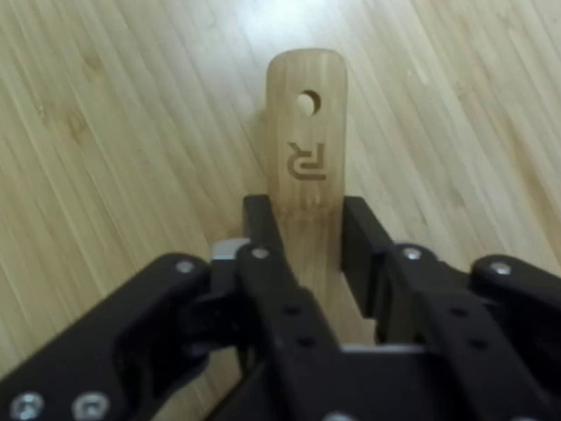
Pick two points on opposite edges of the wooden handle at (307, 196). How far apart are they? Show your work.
Real size ≈ 2.2 cm
Edges: (270, 200), (343, 194)
Size in pixels = √((343 − 270)² + (200 − 194)²) = 73 px
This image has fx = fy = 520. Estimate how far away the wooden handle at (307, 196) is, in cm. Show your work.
Distance from the camera = focal length × real size ÷ size in pixels = 520 × 2.2 ÷ 73 = 15.7 cm
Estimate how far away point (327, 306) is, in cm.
17.2
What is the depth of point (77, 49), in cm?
20.7
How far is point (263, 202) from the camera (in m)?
0.160
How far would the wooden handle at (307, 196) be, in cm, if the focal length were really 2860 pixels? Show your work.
Distance from the camera = focal length × real size ÷ size in pixels = 2860 × 2.2 ÷ 73 = 86.2 cm
